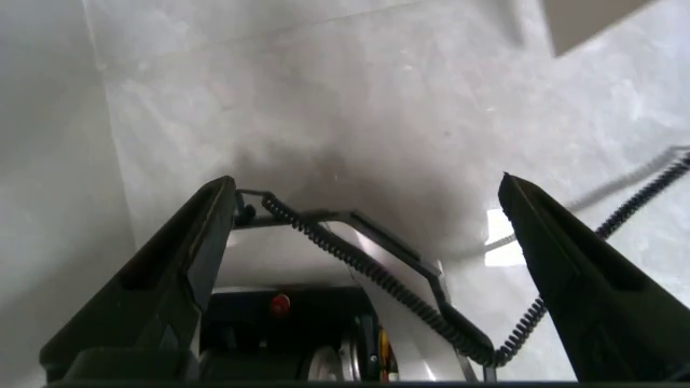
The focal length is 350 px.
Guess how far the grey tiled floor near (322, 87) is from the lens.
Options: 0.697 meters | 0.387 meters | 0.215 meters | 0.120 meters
0.697 meters
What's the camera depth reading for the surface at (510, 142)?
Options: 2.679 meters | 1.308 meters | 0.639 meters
0.639 meters
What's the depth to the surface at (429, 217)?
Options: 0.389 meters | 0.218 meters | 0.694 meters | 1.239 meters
0.694 meters
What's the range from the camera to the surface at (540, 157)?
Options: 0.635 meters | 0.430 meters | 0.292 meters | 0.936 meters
0.635 meters
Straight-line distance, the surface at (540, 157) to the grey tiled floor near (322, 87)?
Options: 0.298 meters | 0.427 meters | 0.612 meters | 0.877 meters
0.427 meters
